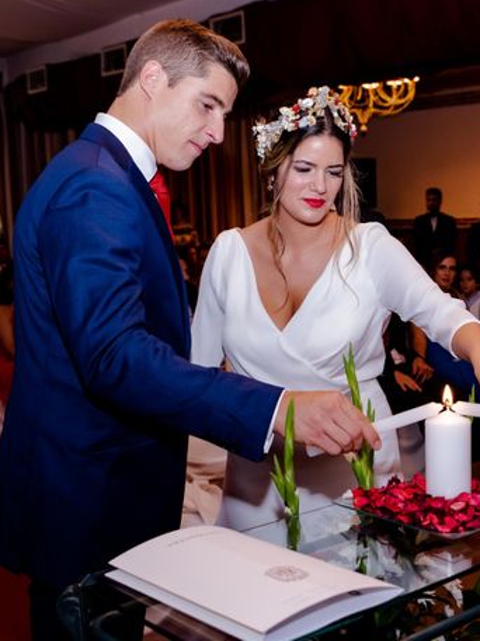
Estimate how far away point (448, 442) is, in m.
1.438
